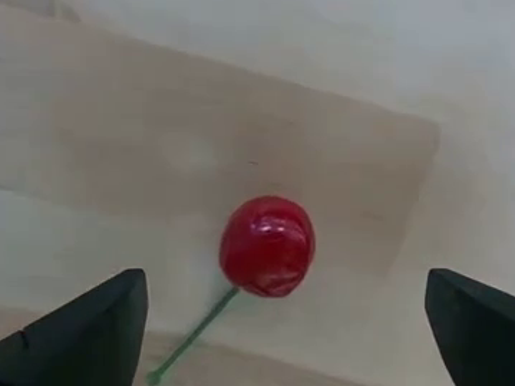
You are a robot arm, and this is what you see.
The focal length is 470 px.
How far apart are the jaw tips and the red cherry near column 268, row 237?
15 millimetres
